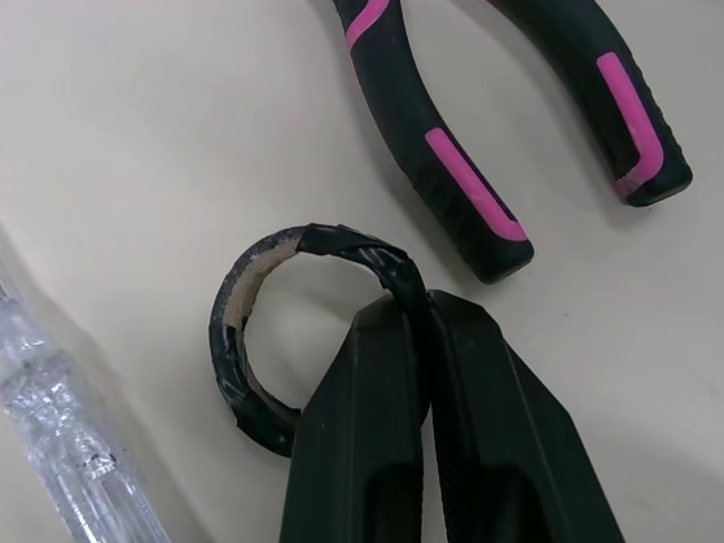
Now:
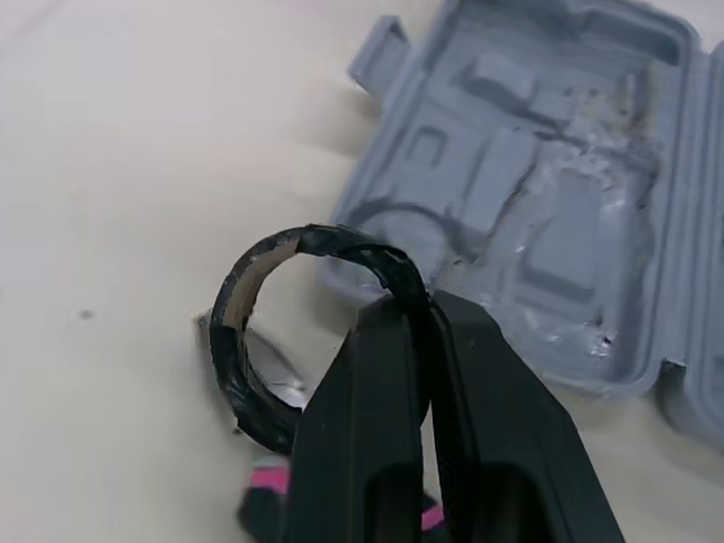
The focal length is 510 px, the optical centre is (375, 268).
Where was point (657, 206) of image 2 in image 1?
out of view
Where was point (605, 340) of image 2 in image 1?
out of view
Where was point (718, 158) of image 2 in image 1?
out of view
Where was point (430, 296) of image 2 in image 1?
on the gripper
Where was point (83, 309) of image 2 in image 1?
out of view
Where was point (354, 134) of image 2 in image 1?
out of view
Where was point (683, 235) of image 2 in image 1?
out of view
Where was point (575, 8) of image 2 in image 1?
out of view
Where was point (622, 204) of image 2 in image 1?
out of view
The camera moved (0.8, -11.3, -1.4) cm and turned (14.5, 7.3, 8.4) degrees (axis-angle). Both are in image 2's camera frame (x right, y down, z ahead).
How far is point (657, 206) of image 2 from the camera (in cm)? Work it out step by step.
Match in image 1: out of view, so can't triangulate
Depth by eye ≈ 19.6 cm
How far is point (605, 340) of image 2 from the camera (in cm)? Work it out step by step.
Match in image 1: out of view, so can't triangulate
Depth by eye ≈ 16.9 cm
